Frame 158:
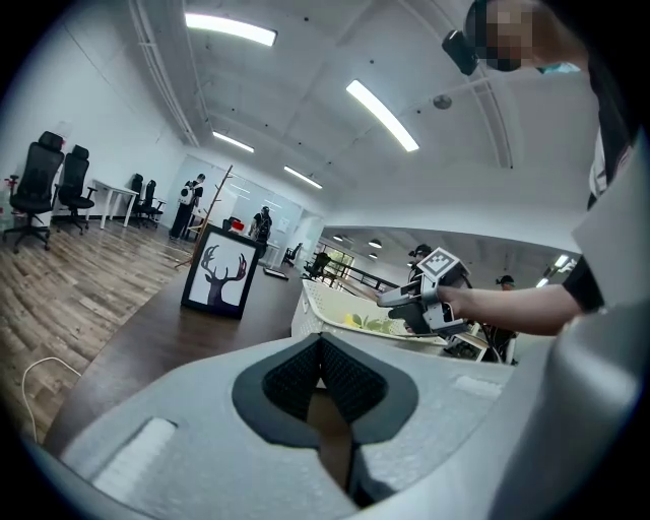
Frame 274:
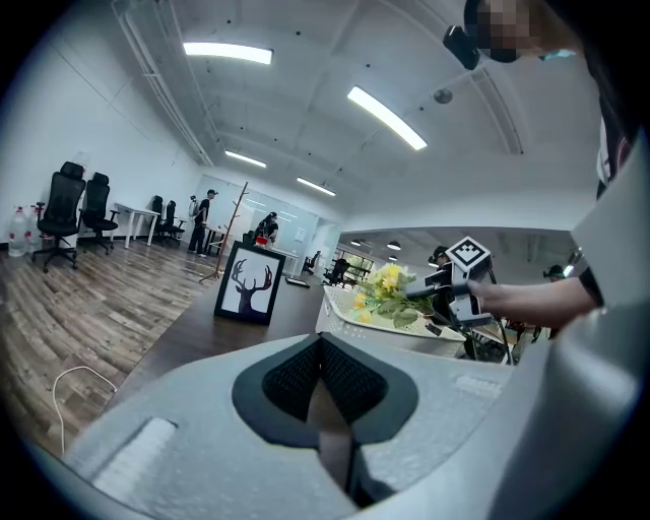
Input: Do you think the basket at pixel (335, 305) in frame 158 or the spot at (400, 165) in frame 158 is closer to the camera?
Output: The closer one is the basket at pixel (335, 305) in frame 158.
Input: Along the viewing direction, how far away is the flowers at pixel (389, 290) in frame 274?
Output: About 1.1 ft from the camera.
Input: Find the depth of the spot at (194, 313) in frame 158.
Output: 0.9 ft from the camera.
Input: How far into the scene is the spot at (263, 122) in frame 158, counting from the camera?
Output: Around 10.2 ft.
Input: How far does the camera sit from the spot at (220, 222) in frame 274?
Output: I'd say 13.7 ft.
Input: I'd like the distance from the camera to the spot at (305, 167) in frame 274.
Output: Its depth is about 14.6 ft.
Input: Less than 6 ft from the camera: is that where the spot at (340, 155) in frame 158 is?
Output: no
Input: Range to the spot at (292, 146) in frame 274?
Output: Estimated at 12.2 ft.
